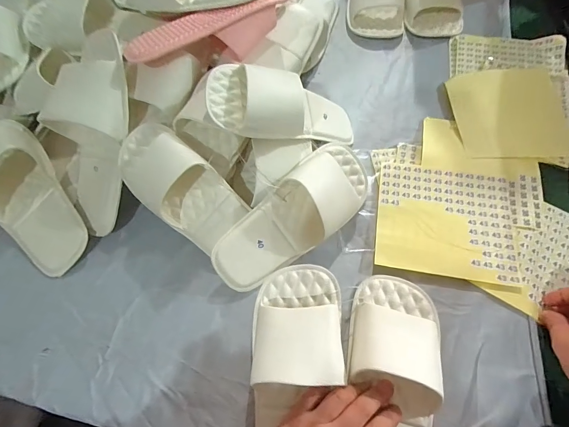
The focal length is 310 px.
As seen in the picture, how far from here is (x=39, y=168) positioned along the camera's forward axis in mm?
456

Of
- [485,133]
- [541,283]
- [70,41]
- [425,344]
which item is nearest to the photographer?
[425,344]

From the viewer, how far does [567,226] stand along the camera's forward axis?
0.39m

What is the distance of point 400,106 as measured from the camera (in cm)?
51.3

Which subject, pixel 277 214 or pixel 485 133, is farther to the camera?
pixel 485 133

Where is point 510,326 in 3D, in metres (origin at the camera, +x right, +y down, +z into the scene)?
(0.256, 0.128, 0.345)

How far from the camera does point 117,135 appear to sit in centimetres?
41.2

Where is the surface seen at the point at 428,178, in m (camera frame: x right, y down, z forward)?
(0.202, -0.050, 0.432)

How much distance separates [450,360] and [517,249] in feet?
0.53

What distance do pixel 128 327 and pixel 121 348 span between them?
0.02 meters

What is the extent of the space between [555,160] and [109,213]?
62.5cm

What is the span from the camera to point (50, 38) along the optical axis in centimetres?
52.2

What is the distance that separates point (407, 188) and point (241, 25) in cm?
30.6

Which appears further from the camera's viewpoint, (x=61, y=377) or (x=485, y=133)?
(x=485, y=133)

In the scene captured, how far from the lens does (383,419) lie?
0.28 meters

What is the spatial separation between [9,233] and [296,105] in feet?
1.43

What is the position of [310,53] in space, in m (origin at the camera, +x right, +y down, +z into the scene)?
(0.044, -0.268, 0.523)

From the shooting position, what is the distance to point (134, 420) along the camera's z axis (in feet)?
1.12

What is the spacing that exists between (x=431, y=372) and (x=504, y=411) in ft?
0.30

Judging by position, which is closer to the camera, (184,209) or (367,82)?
(184,209)

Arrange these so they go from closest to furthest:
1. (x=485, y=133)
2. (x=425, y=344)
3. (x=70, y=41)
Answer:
1. (x=425, y=344)
2. (x=485, y=133)
3. (x=70, y=41)

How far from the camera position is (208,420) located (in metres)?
0.33

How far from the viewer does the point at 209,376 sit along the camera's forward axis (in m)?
0.35
